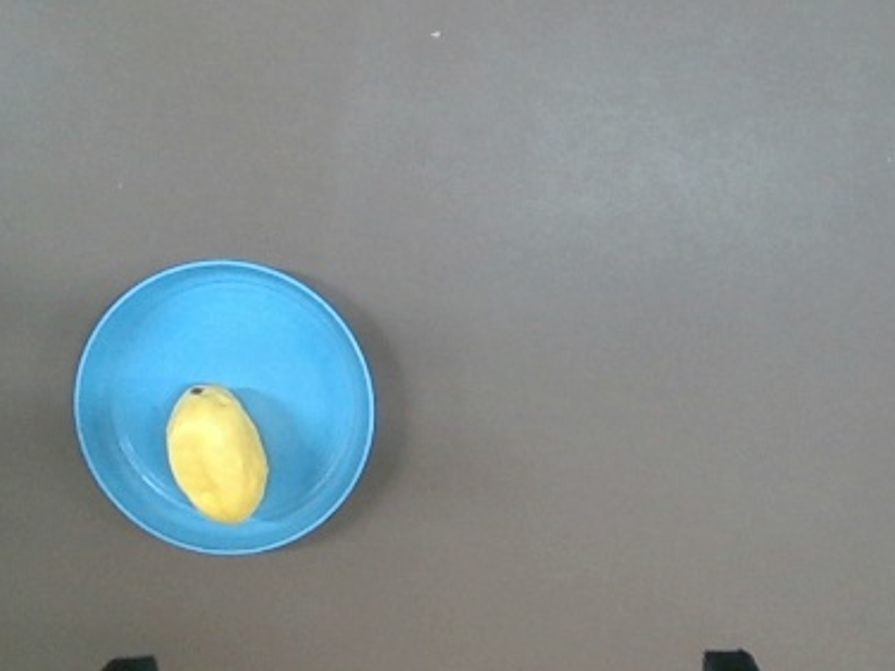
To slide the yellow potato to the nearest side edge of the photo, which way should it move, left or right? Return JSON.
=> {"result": "left"}
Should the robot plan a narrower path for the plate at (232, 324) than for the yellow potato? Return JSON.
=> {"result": "no"}
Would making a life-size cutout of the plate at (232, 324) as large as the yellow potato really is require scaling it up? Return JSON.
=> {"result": "no"}
